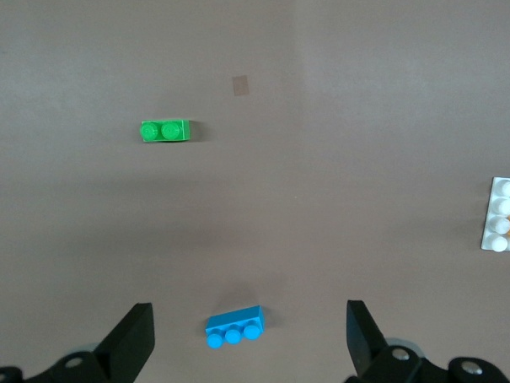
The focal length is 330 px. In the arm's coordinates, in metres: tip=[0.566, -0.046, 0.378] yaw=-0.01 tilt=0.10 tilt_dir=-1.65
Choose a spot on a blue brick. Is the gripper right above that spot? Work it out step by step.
Blue brick: pixel (229, 327)
Spot straight below the gripper: (267, 179)
Error right in the picture ~ -0.070 m
Error up in the picture ~ -0.246 m
Picture right, in the arm's axes = (cos(yaw), sin(yaw)) = (cos(-0.01), sin(-0.01)) = (1.000, -0.010)
Picture up, in the arm's axes = (-sin(yaw), cos(yaw)) = (0.010, 1.000)
Move = error right * picture right + error up * picture up = -0.070 * (1.000, -0.010) + (-0.246) * (0.010, 1.000) = (-0.072, -0.245) m
Target = tip + move = (0.566, -0.046) + (-0.072, -0.245) = (0.494, -0.291) m
Distance to move = sqrt((-0.072)**2 + (-0.245)**2) = 0.255 m
Lined up (within 0.02 m)? 0.255 >= 0.02, so no
